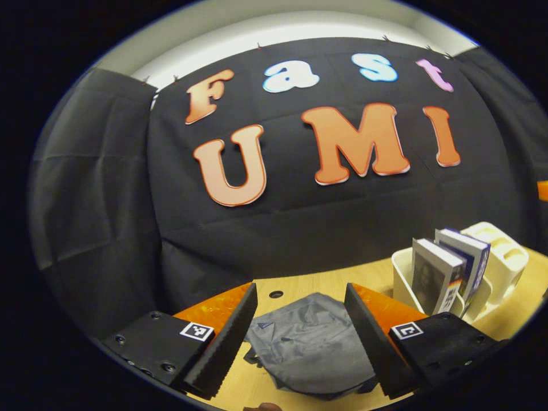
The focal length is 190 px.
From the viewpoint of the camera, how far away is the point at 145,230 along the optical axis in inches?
28.56

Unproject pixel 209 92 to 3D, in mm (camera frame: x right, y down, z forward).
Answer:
(-324, -593, 662)

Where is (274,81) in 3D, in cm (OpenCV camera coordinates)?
(-1.8, -57.0, 58.3)

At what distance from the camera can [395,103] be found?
481 millimetres

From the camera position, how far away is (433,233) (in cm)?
56.8

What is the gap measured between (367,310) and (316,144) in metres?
0.621

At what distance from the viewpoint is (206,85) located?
65.8cm

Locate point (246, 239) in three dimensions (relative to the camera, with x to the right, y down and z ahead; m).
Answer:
(-0.115, 0.159, 0.743)

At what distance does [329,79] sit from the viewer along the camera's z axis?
52.3 centimetres

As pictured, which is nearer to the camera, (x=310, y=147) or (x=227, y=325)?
(x=227, y=325)

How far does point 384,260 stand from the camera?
25.25 inches

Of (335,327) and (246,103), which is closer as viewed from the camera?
(335,327)

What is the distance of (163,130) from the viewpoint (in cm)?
73.2

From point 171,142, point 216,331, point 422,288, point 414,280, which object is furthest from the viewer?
point 171,142

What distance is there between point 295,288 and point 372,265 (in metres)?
0.342

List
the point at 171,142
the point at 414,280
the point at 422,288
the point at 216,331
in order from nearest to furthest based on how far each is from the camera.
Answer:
the point at 216,331
the point at 422,288
the point at 414,280
the point at 171,142

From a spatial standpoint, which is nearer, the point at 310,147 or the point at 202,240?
the point at 310,147

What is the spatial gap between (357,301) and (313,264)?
656mm

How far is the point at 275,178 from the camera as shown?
0.661 meters

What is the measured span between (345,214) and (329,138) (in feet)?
1.048

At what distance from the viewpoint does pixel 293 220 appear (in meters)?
0.685

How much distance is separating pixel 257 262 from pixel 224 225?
9.18 inches

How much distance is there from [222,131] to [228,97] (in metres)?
0.185
